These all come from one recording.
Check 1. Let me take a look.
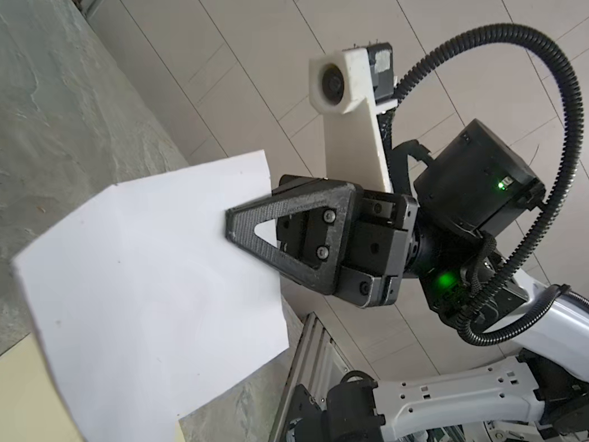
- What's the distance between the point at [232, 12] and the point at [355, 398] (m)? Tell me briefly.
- 0.640 m or so.
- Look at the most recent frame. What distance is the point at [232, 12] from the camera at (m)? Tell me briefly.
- That's 0.709 m.
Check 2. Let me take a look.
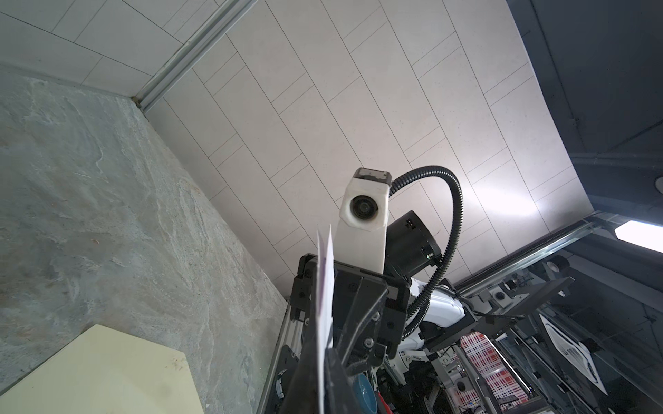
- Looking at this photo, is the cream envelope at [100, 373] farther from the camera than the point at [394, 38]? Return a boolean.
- false
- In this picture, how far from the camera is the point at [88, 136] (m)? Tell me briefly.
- I'd estimate 0.458 m.
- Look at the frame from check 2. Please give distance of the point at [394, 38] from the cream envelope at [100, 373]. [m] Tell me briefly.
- 0.864 m
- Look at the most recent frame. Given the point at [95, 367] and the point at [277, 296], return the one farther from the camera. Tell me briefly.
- The point at [277, 296], it's more distant.
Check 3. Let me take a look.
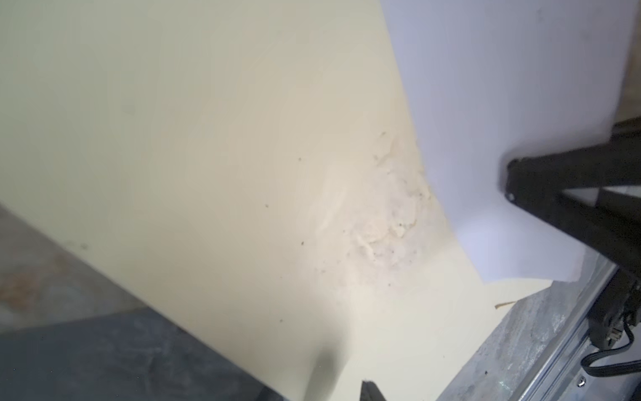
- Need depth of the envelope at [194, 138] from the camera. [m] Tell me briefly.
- Around 0.063 m.
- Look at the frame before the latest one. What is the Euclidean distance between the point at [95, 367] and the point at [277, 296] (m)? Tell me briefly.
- Close to 0.478 m.
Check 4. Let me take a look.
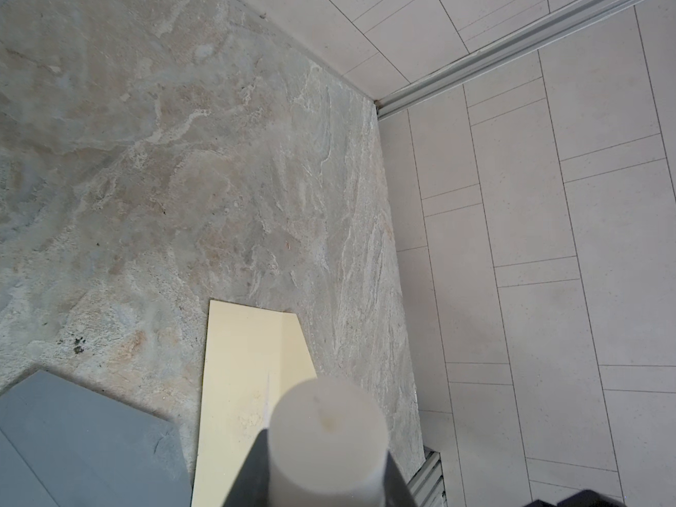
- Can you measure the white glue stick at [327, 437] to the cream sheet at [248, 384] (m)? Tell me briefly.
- About 0.339 m apart.
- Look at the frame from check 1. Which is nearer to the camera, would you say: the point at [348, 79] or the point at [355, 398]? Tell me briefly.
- That would be the point at [348, 79].
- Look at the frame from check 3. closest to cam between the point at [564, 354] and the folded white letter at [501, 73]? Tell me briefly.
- The folded white letter at [501, 73], it seems.
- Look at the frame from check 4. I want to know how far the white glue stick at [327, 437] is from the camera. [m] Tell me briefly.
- Somewhere near 0.064 m.
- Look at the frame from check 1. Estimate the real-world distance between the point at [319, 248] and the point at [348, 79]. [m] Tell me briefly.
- About 0.093 m, straight-line.
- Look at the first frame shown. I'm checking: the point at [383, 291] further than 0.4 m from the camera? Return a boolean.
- false
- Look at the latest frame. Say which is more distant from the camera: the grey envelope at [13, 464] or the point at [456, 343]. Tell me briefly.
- Looks like the point at [456, 343].
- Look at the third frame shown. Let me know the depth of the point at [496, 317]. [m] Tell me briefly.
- Roughly 0.147 m.
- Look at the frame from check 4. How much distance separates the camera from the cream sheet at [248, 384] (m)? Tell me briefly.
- Approximately 0.372 m.
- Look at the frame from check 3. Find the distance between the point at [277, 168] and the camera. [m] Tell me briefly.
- The depth is 0.072 m.
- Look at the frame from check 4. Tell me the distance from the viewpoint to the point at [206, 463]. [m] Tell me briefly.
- Approximately 0.319 m.
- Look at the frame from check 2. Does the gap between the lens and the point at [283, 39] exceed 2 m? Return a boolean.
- false
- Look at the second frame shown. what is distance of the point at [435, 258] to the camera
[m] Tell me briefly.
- 0.252 m, roughly.
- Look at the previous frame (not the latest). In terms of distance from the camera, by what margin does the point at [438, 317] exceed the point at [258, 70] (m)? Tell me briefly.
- Just about 0.054 m.
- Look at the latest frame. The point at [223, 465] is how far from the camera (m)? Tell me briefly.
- That's 0.334 m.
